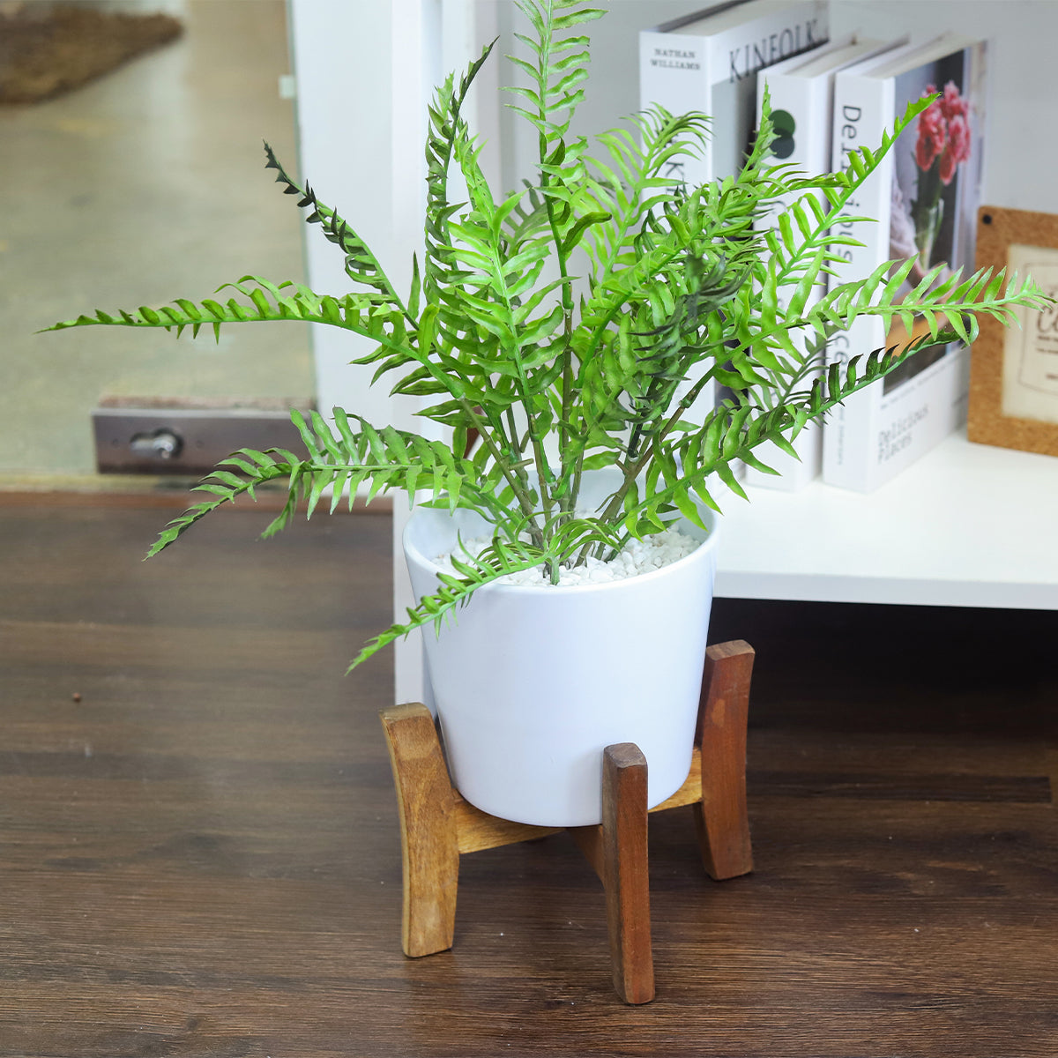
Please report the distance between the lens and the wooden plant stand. Around 940mm
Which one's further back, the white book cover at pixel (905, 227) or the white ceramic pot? The white book cover
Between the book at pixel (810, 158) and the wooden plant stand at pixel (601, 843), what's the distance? Around 389mm
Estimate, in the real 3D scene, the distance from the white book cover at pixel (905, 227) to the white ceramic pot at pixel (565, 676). Around 368mm
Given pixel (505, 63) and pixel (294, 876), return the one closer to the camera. Pixel (294, 876)
